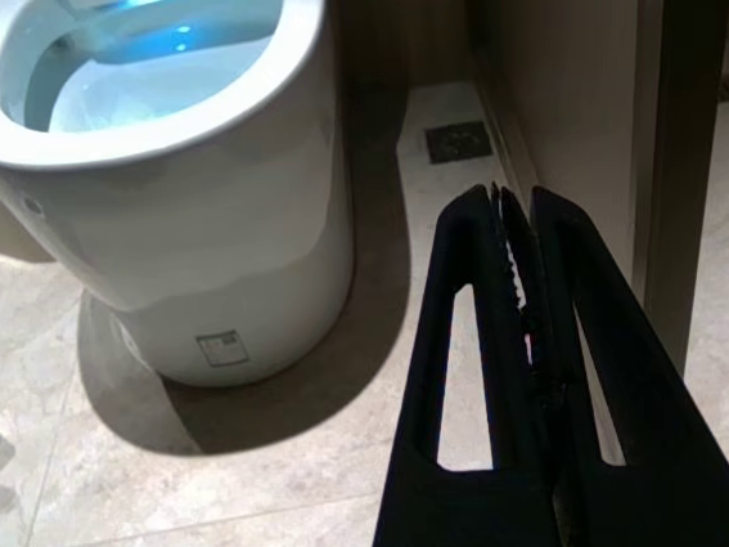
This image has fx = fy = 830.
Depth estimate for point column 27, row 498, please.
0.966 metres
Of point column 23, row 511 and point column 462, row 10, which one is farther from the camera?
point column 462, row 10
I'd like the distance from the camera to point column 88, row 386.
1.074 metres
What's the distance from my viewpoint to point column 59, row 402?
1.064 metres
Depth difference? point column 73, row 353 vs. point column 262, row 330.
0.152 metres
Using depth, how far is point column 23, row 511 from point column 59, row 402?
0.151 metres
